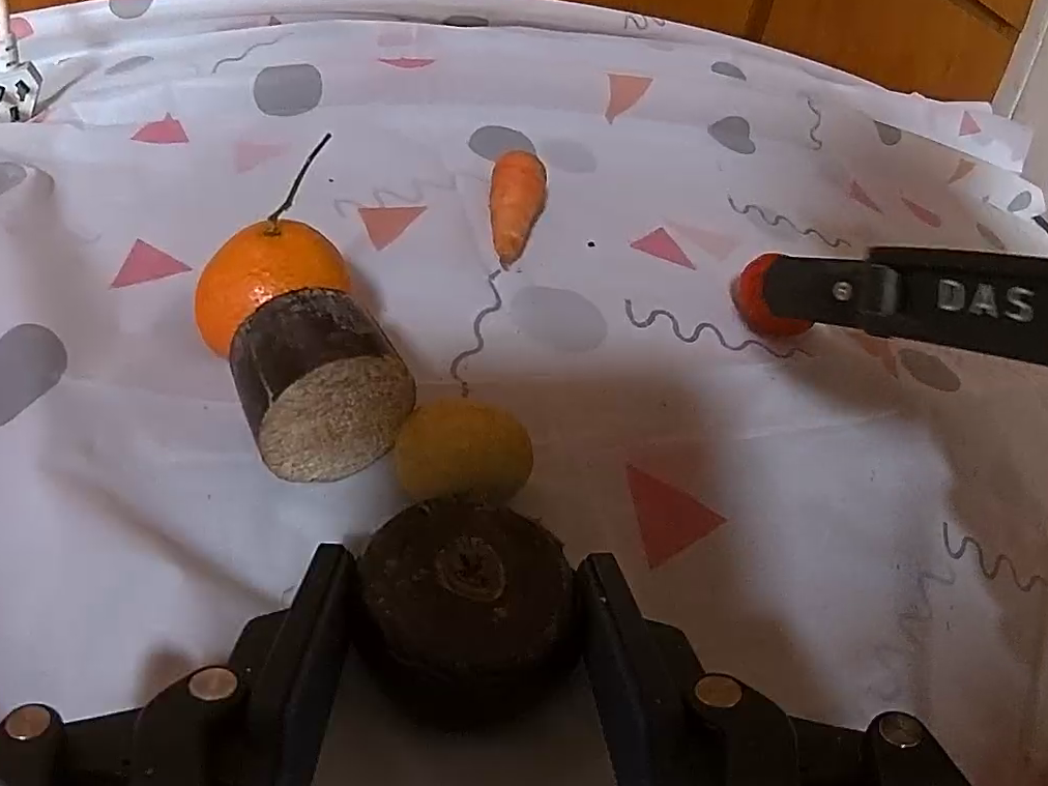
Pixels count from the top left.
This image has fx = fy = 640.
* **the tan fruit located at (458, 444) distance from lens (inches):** 5.1
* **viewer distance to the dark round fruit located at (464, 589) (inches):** 4.1
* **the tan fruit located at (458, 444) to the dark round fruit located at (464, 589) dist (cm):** 3.3
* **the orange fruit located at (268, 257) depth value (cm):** 14.2
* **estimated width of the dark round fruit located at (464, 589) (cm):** 3.7
